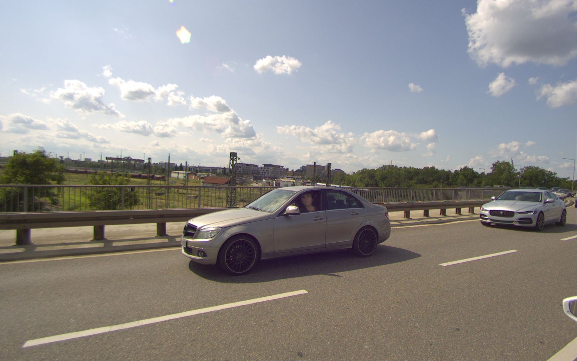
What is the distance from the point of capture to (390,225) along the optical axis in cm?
654

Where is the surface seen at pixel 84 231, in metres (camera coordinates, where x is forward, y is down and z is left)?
(7.35, 1.17, 5.11)

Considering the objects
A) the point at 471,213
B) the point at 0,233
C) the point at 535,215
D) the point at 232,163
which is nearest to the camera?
the point at 0,233

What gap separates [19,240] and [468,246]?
388 inches

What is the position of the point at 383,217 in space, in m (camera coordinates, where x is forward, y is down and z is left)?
(6.42, 0.73, -2.02)

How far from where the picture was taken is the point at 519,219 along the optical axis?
33.7ft

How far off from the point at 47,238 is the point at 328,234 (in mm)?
6180

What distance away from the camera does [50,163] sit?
31834 millimetres

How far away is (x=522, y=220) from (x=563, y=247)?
10.7 ft

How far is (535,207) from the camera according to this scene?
34.2ft

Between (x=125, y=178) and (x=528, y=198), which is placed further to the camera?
(x=125, y=178)

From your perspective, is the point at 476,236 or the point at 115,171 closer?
the point at 476,236

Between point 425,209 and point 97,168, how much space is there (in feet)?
70.5

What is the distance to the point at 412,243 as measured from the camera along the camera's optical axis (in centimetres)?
742

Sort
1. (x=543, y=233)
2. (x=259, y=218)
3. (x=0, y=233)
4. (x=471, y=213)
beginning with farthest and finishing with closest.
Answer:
(x=471, y=213)
(x=543, y=233)
(x=0, y=233)
(x=259, y=218)

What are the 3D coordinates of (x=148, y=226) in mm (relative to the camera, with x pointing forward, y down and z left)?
(8215, 1165, 3955)

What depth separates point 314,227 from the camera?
5496mm

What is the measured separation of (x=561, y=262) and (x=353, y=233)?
4.10m

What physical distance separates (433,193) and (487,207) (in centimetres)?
669

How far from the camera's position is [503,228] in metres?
10.1

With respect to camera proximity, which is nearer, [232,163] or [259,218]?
[259,218]

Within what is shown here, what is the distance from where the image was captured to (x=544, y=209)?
11.0m

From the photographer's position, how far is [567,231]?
9.58 meters
